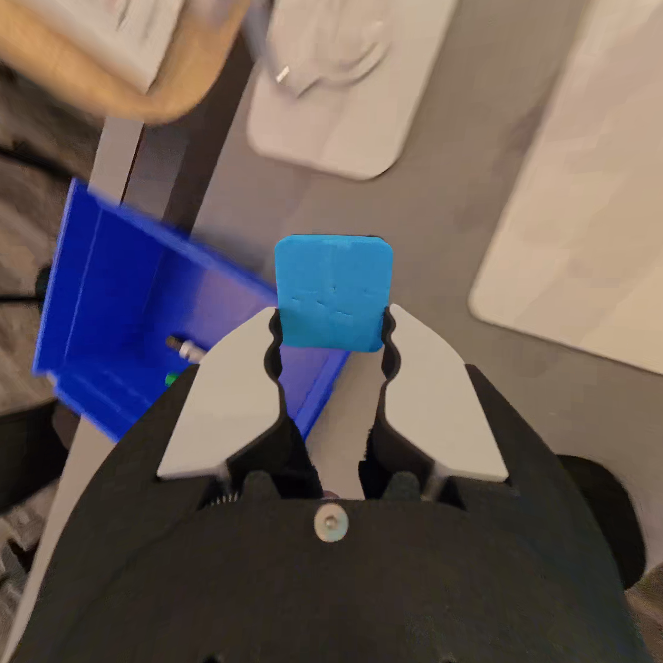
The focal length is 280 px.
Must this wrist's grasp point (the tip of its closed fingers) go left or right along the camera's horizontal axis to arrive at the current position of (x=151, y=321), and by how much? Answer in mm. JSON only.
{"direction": "left", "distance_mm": 249}

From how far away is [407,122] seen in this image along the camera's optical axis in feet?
0.84

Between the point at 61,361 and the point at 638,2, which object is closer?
the point at 638,2

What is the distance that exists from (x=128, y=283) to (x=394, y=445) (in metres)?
0.40

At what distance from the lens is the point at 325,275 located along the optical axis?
0.12 m

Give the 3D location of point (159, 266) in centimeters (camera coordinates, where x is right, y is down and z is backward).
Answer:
(-22.6, -8.5, -36.5)

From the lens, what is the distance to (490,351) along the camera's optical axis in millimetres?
262

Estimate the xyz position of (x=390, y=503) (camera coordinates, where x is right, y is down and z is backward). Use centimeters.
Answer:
(1.1, 3.2, -5.2)

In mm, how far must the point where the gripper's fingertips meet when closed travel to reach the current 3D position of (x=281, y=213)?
212

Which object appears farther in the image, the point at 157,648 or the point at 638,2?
the point at 638,2

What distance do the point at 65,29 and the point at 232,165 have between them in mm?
209

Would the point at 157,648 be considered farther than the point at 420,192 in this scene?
No

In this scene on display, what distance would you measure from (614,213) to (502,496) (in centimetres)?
28.3

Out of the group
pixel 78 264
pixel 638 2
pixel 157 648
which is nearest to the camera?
pixel 157 648

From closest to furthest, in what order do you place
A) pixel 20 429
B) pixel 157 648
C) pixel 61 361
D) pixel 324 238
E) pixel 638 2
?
pixel 157 648 < pixel 324 238 < pixel 638 2 < pixel 61 361 < pixel 20 429

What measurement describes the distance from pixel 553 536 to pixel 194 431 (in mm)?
78

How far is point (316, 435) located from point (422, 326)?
260mm

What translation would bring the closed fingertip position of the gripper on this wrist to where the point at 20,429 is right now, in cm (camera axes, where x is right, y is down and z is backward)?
(-81.2, 26.5, -58.4)

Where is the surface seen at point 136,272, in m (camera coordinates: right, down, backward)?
(-0.243, -0.073, -0.347)

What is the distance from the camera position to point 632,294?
225mm

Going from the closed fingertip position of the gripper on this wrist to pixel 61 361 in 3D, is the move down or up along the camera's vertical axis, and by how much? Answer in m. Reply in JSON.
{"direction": "down", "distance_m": 0.046}

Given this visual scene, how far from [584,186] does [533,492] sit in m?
0.28

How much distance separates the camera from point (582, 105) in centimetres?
21.9

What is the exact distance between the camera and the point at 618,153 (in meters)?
0.22

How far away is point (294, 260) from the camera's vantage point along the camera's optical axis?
11.7 cm

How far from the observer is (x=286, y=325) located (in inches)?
5.11

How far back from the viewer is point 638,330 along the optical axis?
0.743 feet
